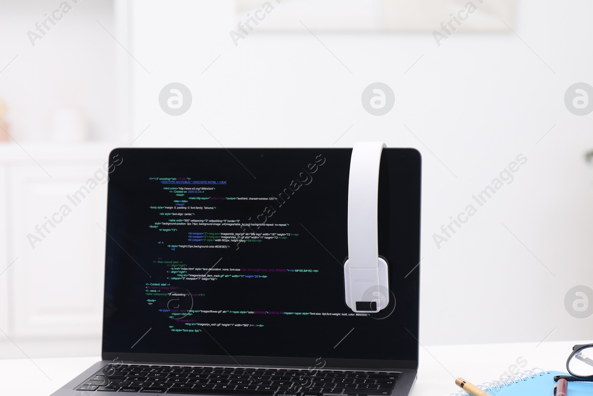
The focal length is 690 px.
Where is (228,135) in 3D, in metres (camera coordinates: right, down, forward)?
(-0.28, -0.26, 2.83)

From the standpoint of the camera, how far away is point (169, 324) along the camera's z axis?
3.25 ft

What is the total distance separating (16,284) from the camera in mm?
2794

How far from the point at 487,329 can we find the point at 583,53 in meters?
1.23

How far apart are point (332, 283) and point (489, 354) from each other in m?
0.29

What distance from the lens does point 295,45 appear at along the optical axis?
282 centimetres

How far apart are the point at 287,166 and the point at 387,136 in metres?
1.93

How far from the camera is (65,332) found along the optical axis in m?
2.85

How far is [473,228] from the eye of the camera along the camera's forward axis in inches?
115

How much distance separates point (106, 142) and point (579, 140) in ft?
6.74

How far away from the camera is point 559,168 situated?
296cm

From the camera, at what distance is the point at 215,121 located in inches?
111

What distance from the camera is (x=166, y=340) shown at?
3.24 ft

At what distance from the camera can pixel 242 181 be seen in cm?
101

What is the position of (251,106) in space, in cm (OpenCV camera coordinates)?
(-18, -37, 283)

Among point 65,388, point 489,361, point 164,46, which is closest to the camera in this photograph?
point 65,388

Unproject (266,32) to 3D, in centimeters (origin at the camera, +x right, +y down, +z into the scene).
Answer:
(-12, -67, 281)

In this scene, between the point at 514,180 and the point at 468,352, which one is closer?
the point at 468,352

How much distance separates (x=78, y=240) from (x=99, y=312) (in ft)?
1.11

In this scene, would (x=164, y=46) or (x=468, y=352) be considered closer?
(x=468, y=352)

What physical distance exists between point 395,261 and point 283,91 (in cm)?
194

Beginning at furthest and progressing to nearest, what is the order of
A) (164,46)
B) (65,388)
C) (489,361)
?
(164,46) > (489,361) > (65,388)
